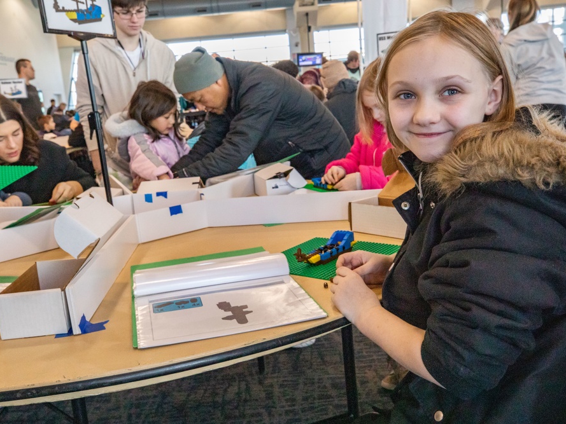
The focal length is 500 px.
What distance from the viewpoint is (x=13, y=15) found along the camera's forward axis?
12368 millimetres

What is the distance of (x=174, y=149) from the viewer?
272 cm

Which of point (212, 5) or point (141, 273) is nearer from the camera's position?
point (141, 273)

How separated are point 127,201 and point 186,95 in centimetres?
77

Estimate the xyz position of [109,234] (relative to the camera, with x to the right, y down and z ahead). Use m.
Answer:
(-0.41, 0.05, 1.18)

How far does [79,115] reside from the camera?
2.90m

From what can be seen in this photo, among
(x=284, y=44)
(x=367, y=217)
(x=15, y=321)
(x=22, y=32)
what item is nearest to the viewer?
(x=15, y=321)

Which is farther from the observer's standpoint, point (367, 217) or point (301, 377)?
point (301, 377)

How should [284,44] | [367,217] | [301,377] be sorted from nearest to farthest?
1. [367,217]
2. [301,377]
3. [284,44]

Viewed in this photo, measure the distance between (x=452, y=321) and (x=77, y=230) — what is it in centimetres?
69

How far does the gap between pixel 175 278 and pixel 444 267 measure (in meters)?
0.54

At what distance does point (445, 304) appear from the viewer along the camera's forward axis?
0.69 metres

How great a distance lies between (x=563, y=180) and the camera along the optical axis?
2.21 ft

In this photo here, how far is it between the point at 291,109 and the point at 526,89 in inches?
68.0

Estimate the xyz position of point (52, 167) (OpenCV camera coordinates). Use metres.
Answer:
(-1.02, -0.20, 2.18)

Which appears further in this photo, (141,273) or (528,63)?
(528,63)

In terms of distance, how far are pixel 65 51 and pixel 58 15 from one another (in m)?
16.6

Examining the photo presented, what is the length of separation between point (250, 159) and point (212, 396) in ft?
3.88

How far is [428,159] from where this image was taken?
880mm

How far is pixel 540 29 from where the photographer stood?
3.01m

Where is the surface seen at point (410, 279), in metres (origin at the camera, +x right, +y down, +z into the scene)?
(0.22, 0.12, 0.87)

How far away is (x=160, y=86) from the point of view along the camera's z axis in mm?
2558

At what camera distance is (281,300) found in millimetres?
935
